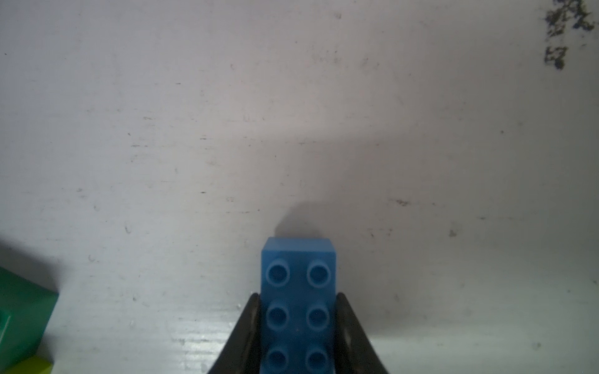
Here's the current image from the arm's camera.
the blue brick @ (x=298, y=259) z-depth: 8.8 centimeters
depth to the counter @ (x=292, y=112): 11.2 centimeters
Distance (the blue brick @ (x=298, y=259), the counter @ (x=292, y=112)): 6.9 centimeters
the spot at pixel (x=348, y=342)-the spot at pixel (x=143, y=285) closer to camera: the spot at pixel (x=348, y=342)
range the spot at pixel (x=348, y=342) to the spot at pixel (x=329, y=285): 2.1 centimeters
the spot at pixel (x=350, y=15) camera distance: 11.4 centimeters
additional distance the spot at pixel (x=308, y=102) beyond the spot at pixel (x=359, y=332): 4.2 centimeters
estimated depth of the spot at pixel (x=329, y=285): 8.7 centimeters
